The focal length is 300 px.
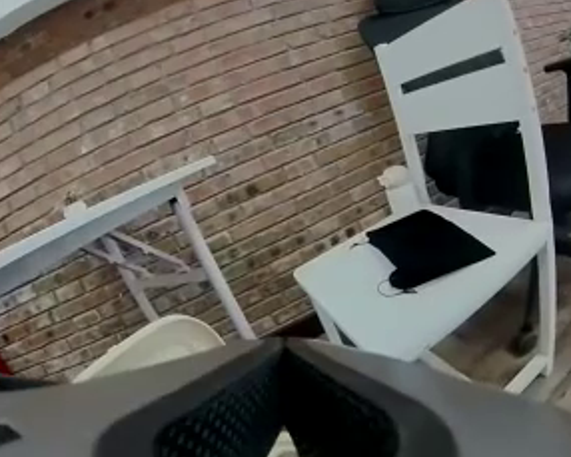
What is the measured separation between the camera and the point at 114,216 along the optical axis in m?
0.447

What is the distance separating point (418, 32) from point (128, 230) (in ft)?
3.147

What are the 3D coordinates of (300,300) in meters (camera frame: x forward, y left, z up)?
(1.081, -0.053, -0.261)

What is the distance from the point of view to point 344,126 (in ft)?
3.218

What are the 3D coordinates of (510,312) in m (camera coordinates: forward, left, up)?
(0.763, -0.663, -0.265)

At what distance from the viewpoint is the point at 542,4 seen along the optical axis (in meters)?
1.055

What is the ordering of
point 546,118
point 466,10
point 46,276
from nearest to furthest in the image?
1. point 466,10
2. point 46,276
3. point 546,118

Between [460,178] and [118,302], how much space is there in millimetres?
1086

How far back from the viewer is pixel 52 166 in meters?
0.810

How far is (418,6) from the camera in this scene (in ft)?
2.638

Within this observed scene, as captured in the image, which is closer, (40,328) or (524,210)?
(524,210)

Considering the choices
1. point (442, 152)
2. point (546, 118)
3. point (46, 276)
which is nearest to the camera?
point (442, 152)

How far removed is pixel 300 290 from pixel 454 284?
2.287ft

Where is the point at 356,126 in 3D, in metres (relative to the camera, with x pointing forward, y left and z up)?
(0.990, -0.248, 0.354)

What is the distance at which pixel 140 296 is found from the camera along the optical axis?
0.837 metres

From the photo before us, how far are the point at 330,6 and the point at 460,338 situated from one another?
115.9 cm

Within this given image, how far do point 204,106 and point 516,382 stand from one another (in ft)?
3.605

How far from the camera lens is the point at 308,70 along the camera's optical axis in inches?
36.04

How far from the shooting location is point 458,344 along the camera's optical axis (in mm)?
768

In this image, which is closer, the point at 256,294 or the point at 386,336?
the point at 386,336

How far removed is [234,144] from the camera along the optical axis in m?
0.921

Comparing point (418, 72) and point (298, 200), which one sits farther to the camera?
point (298, 200)

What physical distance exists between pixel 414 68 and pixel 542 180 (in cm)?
35.3
